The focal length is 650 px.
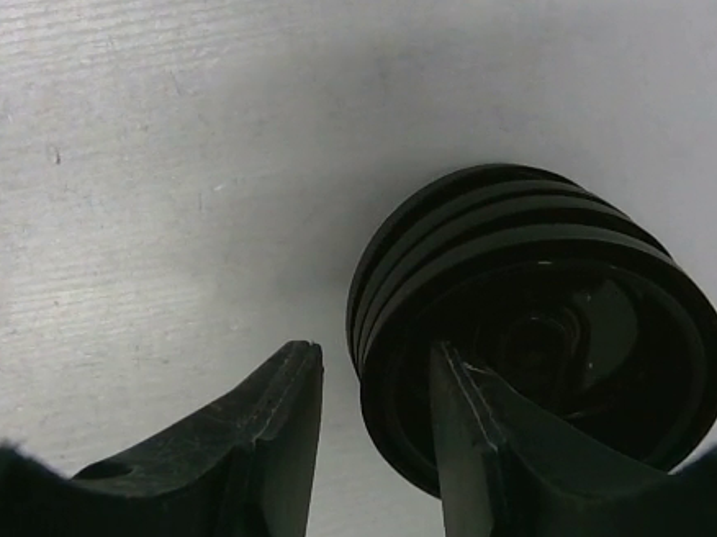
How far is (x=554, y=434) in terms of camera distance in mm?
87

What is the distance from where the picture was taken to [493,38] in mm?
190

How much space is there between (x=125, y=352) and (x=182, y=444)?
0.128 meters

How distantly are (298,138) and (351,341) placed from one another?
62mm

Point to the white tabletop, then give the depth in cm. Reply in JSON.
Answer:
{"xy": [103, 56], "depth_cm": 17.6}

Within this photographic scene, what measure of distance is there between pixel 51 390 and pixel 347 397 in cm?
9.3

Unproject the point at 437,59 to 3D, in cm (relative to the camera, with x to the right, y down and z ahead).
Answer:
(2.4, -6.2, 19.0)

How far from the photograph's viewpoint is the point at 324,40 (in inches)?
7.22

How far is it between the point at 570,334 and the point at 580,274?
21mm

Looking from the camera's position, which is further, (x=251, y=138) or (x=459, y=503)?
(x=251, y=138)

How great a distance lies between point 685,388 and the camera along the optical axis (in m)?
0.163

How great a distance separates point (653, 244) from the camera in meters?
0.160

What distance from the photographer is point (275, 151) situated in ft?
0.625

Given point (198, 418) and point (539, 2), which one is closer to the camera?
point (198, 418)

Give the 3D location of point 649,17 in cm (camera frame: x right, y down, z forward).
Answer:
(9.1, -7.9, 19.6)

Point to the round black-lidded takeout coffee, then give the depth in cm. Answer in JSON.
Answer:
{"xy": [545, 334], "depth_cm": 17.0}

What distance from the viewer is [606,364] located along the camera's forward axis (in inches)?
6.85

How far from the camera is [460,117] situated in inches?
7.71
